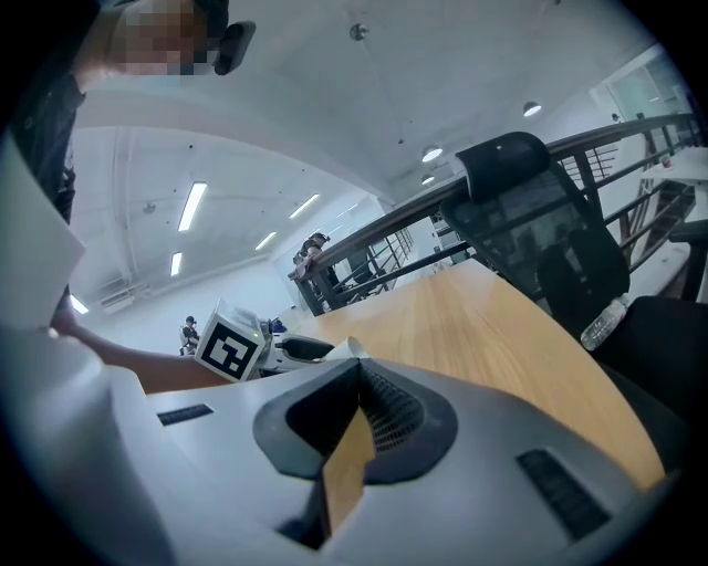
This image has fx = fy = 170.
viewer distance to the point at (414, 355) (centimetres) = 26
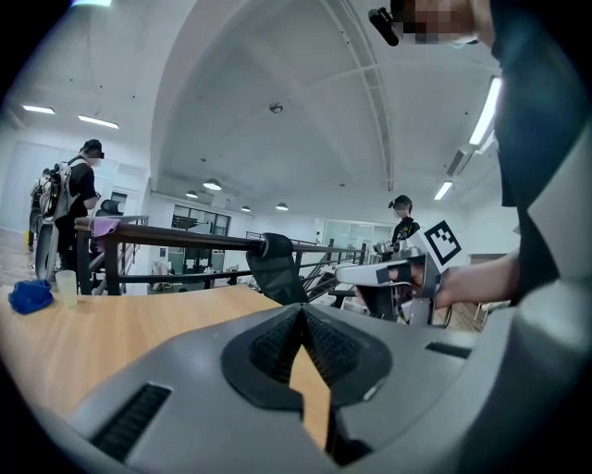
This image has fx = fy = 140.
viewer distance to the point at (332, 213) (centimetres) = 589
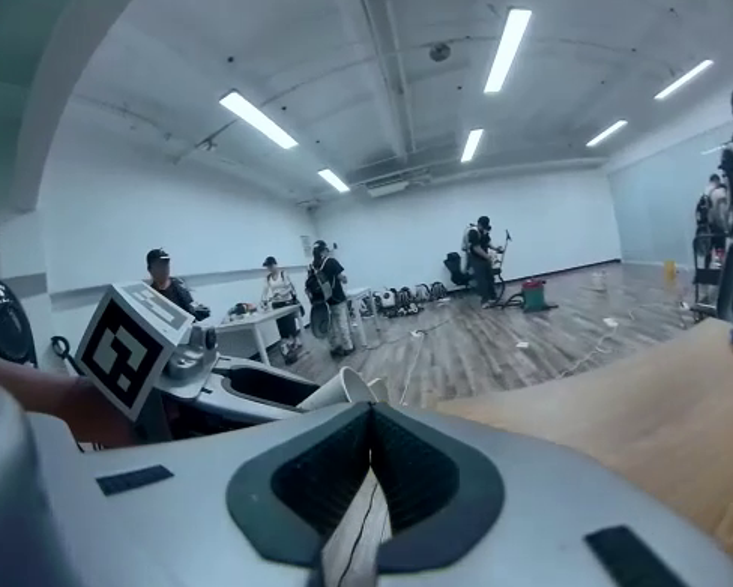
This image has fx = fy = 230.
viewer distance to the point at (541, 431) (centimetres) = 26
